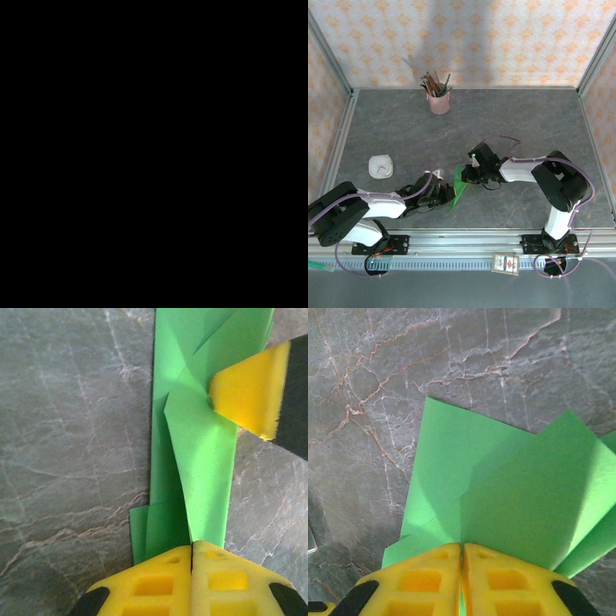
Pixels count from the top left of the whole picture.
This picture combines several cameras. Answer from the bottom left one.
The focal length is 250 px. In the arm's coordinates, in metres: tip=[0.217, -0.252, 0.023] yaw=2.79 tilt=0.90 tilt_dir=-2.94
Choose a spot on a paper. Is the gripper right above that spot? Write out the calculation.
Paper: pixel (202, 449)
Spot straight below the gripper: (171, 547)
Error right in the picture ≈ 0.017 m
Error up in the picture ≈ 0.040 m
Picture right, in the arm's axes = (cos(yaw), sin(yaw)) = (cos(2.79), sin(2.79)) = (-0.939, 0.344)
Picture up, in the arm's axes = (-sin(yaw), cos(yaw)) = (-0.344, -0.939)
Move = error right * picture right + error up * picture up = 0.017 * (-0.939, 0.344) + 0.040 * (-0.344, -0.939) = (-0.030, -0.032) m
New position = tip + move = (0.217, -0.252) + (-0.030, -0.032) = (0.187, -0.284) m
Distance to move = sqrt((-0.030)^2 + (-0.032)^2) = 0.044 m
Lined up (within 0.02 m)? 0.044 >= 0.02, so no
